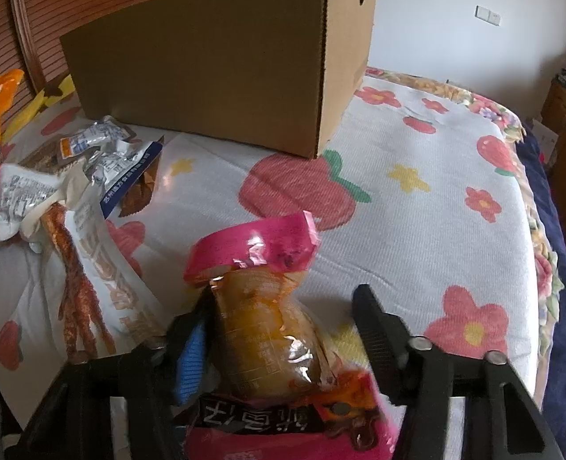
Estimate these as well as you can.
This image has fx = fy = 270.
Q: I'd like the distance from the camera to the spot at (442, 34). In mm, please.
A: 1177mm
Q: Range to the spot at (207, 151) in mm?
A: 201mm
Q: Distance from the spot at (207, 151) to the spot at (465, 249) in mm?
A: 196mm
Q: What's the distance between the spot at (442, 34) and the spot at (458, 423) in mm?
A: 1960mm
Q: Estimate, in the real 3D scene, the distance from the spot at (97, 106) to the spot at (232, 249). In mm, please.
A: 277mm
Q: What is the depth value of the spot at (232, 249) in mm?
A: 108mm
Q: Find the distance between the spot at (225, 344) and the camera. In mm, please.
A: 86mm
